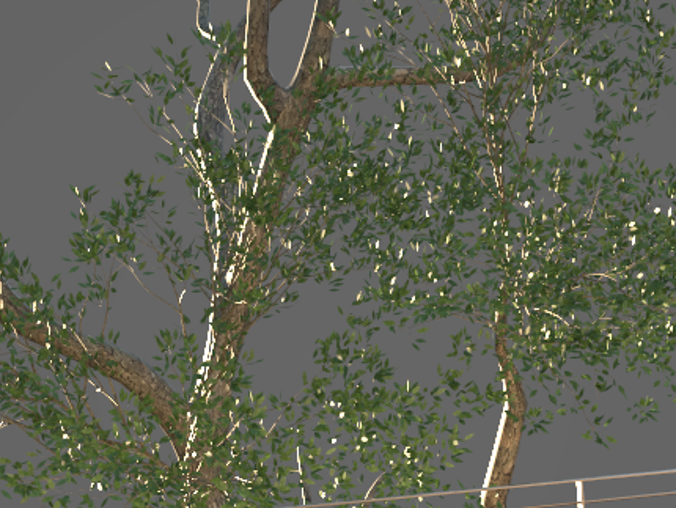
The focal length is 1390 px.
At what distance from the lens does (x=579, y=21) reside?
8795mm

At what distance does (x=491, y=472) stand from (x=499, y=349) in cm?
114

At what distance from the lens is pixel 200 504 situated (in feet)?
26.1

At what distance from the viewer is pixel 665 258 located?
7.22 meters

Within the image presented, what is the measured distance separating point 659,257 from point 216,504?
6.54m

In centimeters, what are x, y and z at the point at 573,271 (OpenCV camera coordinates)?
(150, 11, 878)

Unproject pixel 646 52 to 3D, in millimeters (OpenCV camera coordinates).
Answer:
(2041, -1327, 9119)

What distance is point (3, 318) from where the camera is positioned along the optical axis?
316 inches

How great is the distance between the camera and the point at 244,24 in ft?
51.2

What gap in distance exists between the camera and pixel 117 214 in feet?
28.7

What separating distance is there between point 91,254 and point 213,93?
23.7ft

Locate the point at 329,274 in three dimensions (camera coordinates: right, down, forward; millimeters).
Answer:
(-49, 138, 9163)

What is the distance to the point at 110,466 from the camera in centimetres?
701

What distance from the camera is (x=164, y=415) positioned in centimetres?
1300

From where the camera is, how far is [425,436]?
27.4 feet
